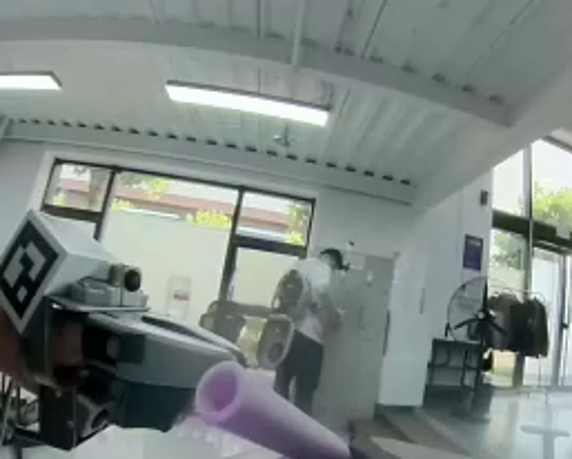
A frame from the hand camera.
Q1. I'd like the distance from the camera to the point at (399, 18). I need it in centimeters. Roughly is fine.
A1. 177cm

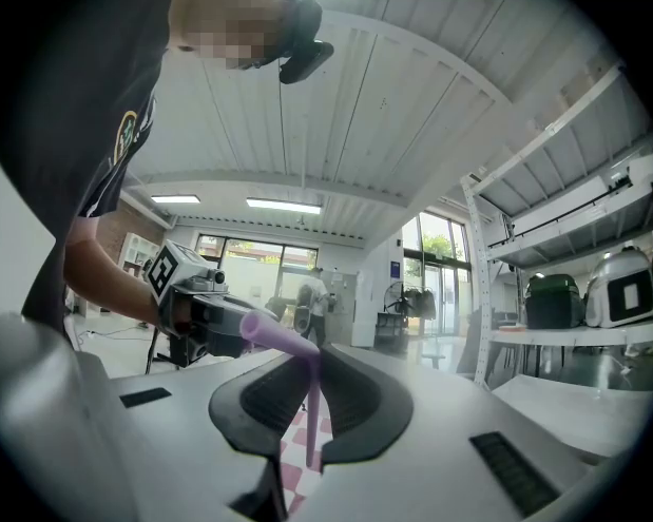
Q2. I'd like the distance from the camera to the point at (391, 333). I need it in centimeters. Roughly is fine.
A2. 341cm

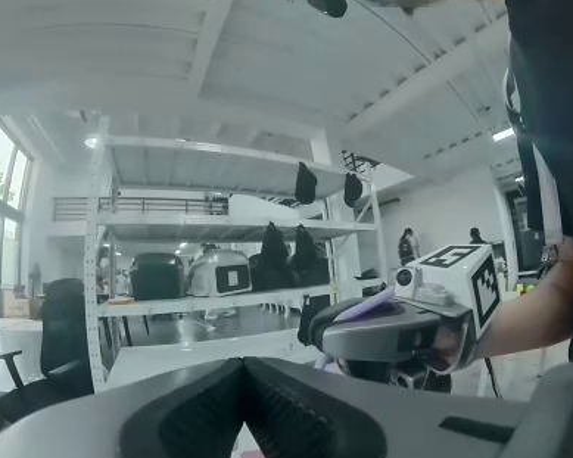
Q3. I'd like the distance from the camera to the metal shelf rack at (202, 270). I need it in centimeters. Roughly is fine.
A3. 111cm

